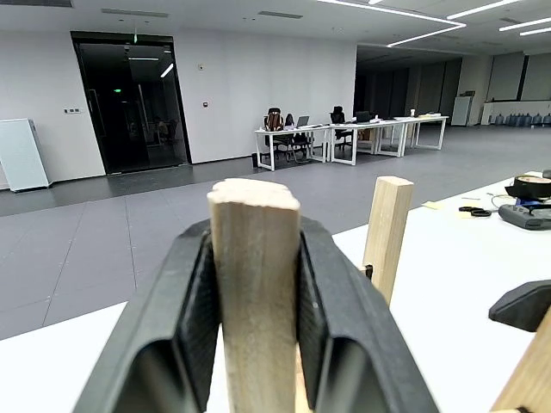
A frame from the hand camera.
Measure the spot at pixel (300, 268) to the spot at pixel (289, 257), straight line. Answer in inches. Best guess: 0.2 in.
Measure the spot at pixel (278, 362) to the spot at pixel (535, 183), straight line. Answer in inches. Best guess: 38.1 in.
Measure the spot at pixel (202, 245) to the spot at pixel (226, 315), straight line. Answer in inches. Best guess: 0.9 in.
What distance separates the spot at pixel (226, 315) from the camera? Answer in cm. 7.5 cm, roughly.
